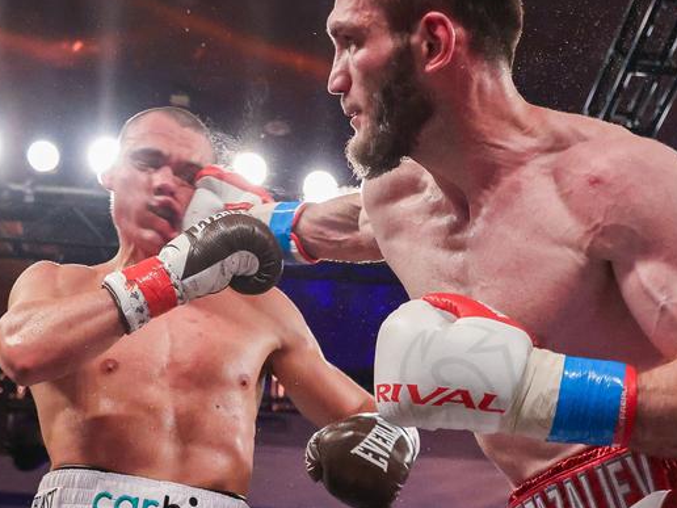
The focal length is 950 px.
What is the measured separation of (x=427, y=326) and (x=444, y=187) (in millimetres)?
467

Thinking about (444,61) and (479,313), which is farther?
(444,61)

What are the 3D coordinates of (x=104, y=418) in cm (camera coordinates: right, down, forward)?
(-59, 41, 243)

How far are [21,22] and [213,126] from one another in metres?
1.36

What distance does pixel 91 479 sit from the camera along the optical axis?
2.35 m

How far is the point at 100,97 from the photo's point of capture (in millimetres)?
6331

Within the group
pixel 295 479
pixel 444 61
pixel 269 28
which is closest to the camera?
pixel 444 61

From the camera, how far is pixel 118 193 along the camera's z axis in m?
3.04

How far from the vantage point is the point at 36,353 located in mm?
2321

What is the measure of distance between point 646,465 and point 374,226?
0.77 m

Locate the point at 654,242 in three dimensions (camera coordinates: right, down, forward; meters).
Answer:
(0.47, -0.02, 1.40)

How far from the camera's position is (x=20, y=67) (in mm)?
6154

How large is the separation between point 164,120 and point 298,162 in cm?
361

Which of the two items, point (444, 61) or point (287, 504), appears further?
point (287, 504)

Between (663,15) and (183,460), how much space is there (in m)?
3.63

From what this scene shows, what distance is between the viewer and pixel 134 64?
6.11m

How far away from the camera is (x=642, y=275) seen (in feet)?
4.64

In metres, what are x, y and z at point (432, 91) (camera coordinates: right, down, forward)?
(0.17, -0.29, 1.72)

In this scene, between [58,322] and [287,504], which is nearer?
[58,322]

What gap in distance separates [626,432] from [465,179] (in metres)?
0.60

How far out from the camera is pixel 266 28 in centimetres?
574

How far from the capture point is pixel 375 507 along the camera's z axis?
198cm

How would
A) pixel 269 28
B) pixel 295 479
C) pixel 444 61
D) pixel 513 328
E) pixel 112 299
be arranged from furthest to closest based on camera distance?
pixel 295 479, pixel 269 28, pixel 112 299, pixel 444 61, pixel 513 328
